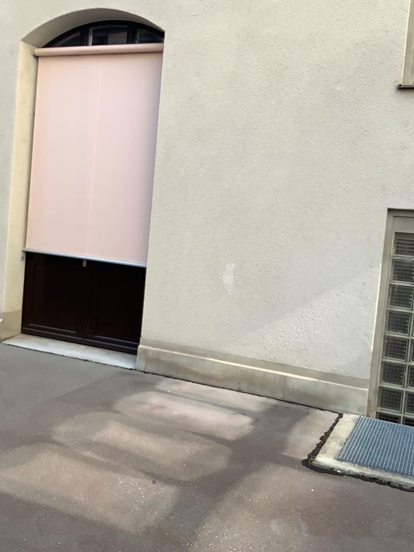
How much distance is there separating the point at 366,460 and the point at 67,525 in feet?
6.20

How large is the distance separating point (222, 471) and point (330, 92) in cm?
303

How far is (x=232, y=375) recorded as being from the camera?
4.87m

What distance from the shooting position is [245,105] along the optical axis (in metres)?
4.74

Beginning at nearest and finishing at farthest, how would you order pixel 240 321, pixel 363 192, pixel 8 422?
1. pixel 8 422
2. pixel 363 192
3. pixel 240 321

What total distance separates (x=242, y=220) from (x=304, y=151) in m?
0.79

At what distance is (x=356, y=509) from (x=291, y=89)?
324 cm

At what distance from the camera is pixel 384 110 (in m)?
4.29

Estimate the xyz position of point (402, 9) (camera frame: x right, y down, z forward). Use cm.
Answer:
(151, -206, 421)

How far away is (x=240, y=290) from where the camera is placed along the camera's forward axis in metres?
4.83

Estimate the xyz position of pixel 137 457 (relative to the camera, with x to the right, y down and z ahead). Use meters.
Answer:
(-0.42, 1.08, 3.33)

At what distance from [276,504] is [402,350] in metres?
2.02

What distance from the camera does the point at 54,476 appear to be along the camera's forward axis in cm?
304

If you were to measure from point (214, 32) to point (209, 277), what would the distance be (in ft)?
7.07

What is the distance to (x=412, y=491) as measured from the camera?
3148 mm

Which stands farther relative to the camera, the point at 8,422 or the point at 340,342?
the point at 340,342

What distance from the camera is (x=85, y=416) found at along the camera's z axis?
392cm

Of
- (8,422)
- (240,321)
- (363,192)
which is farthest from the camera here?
(240,321)

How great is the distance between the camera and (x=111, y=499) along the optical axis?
284 centimetres

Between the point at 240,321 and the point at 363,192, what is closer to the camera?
the point at 363,192

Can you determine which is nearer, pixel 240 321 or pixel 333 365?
pixel 333 365

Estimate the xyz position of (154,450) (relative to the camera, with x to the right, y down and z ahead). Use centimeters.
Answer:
(-32, 108, 346)

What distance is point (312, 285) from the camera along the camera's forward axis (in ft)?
15.0
